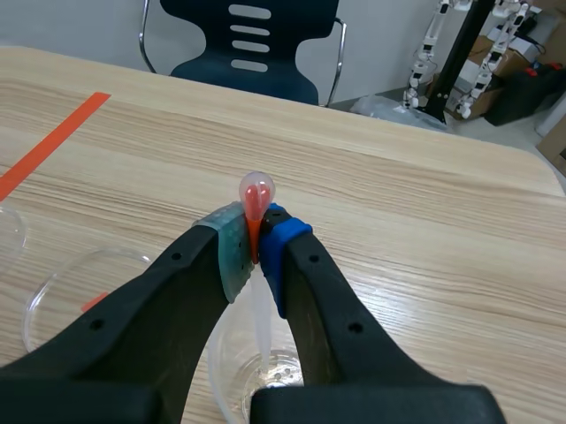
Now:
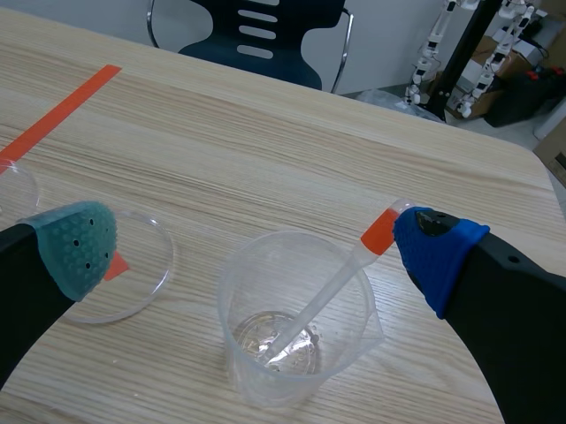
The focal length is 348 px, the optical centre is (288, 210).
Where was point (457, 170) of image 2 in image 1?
[463, 181]
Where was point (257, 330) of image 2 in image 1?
[260, 373]
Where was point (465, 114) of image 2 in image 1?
[465, 115]
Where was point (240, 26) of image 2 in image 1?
[233, 41]
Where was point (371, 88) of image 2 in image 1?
[369, 94]
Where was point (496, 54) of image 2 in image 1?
[493, 53]
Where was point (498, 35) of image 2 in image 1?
[493, 34]
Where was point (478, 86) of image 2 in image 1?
[477, 86]
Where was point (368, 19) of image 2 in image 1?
[361, 26]
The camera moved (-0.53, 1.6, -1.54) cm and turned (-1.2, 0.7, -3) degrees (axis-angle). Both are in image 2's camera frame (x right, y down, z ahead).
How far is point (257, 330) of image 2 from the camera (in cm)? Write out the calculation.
Same point in image 1: (260, 373)
Lens distortion: small
Corrected for the turn = (260, 373) rotated by (1.2, -0.7, 3) degrees = (248, 363)
Parallax in y = 363 - 330 = 33 px
Pixels from centre = 363 - 210 = 153 px
Depth = (focal length * move down - pixels from centre * move ahead) / parallax = (348 * 1.6 - 153 * (-1.54)) / 33 = (556.8 - (-235.62)) / 33 = 792.42 / 33 = 24.0 cm
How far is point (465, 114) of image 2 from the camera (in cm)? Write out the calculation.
Same point in image 1: (465, 115)
Lens distortion: small
Corrected for the turn = (465, 115) rotated by (1.2, -0.7, 3) degrees = (466, 117)
Parallax in y = 117 - 114 = 3 px, too small to triangulate
Estimated depth ~ 157.5 cm
